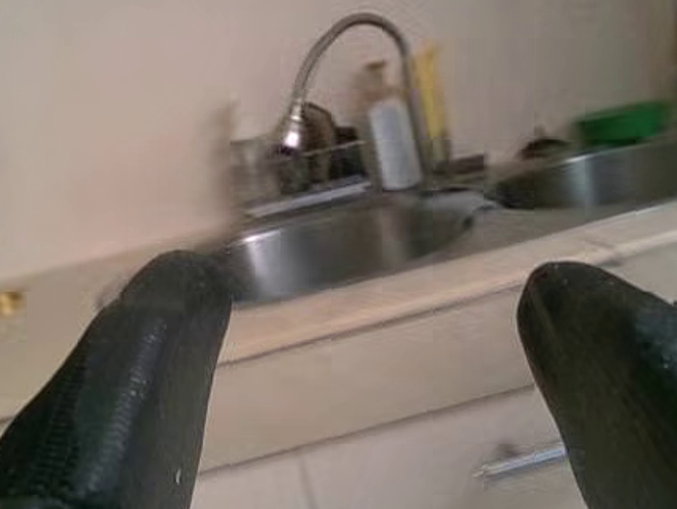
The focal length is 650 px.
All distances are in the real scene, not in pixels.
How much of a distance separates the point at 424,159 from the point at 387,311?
50.0cm

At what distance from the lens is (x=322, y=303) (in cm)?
46.0

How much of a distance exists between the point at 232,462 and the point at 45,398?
415mm

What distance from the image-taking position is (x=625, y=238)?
1.531 feet

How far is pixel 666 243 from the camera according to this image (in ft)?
1.517

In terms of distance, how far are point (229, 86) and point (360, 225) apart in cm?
29.3

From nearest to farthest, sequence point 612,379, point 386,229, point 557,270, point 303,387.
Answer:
point 612,379 < point 557,270 < point 303,387 < point 386,229

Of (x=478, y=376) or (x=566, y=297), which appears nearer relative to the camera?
(x=566, y=297)

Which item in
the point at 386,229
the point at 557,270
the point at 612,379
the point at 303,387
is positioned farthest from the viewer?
the point at 386,229

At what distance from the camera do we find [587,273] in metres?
0.095

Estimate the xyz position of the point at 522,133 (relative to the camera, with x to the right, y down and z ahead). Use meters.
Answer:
(0.293, -0.193, 1.024)

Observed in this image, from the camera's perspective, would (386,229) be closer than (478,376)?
No

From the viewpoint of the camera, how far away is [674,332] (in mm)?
72

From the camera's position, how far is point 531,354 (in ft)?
0.342

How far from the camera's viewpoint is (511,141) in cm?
102.5

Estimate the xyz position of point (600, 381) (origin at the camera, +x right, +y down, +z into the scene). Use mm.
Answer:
(32, 15, 79)

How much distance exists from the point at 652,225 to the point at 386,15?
61.4 centimetres

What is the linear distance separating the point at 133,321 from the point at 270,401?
0.386 meters

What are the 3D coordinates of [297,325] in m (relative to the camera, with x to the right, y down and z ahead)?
(-0.029, 0.048, 0.441)

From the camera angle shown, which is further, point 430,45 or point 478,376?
point 430,45

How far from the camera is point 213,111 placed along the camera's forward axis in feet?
3.141

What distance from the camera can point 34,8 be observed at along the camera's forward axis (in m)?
0.890

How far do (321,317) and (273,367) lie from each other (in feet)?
0.153
